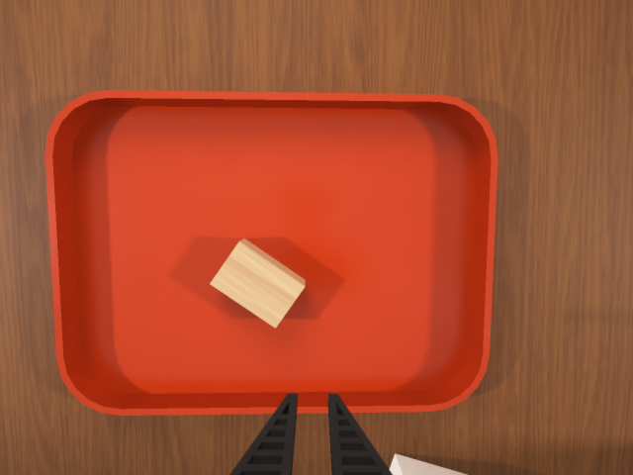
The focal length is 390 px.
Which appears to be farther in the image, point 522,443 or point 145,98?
point 522,443

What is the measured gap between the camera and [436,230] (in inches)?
9.40

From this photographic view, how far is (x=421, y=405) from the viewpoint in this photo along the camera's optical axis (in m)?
0.23

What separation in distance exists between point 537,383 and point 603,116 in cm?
17.4

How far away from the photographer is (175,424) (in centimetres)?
24.8

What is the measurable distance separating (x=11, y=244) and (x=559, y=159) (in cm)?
34.2

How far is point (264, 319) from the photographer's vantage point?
0.22m

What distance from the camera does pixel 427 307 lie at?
243 millimetres

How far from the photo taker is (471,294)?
0.24 metres

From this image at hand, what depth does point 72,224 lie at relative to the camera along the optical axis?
0.23m

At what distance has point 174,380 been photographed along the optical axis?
9.53 inches

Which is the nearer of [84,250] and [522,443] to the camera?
[84,250]

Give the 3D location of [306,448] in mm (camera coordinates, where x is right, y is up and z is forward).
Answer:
(-7, -138, 252)

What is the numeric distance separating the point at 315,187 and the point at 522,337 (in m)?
0.17

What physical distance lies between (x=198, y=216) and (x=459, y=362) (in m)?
0.19

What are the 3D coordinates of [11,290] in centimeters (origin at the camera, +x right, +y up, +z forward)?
(-18.8, -3.3, 23.7)

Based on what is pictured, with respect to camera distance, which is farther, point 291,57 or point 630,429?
point 630,429
